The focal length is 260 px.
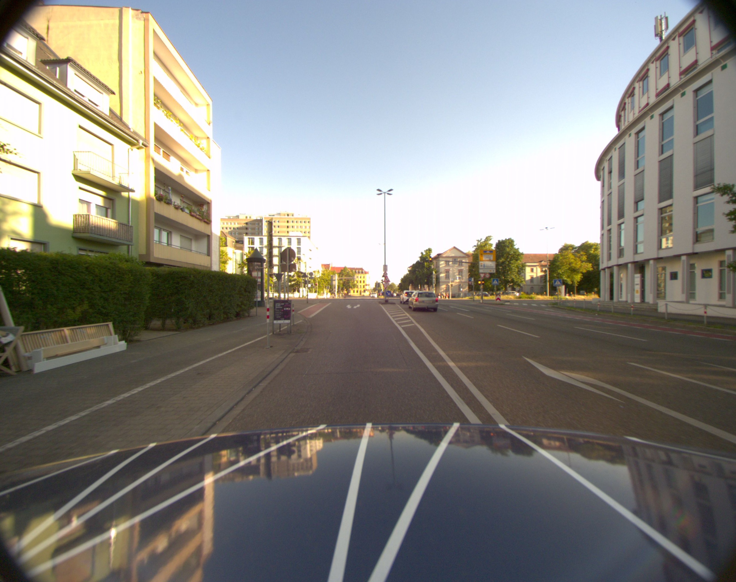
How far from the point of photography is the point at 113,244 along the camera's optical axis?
1356 centimetres

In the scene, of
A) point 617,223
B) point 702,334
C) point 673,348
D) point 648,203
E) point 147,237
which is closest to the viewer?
point 673,348

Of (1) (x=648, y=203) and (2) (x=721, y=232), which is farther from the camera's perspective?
(1) (x=648, y=203)

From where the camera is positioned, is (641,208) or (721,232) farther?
(641,208)

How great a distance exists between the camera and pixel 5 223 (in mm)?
10003

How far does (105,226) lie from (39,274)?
34.9 ft

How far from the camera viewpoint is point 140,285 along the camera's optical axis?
297 inches

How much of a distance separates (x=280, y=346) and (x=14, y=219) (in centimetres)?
1242

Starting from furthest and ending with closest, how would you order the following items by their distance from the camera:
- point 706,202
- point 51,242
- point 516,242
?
point 516,242 > point 706,202 > point 51,242

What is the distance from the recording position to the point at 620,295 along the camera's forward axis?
2800 centimetres

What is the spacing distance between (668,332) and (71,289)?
1901 centimetres

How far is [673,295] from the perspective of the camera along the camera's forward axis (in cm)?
2026

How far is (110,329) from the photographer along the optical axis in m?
6.94

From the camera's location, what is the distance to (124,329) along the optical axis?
24.0ft

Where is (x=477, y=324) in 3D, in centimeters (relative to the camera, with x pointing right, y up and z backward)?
(485, -138, -1162)

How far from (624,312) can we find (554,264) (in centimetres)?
6294

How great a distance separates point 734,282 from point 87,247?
119ft

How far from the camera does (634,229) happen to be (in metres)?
22.3

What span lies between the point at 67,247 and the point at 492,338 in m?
18.8

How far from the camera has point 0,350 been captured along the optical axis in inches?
176

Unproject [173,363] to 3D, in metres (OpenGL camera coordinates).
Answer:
(-4.55, -1.62, -6.00)

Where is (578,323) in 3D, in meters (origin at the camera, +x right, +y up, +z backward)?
(10.05, -1.44, -12.42)
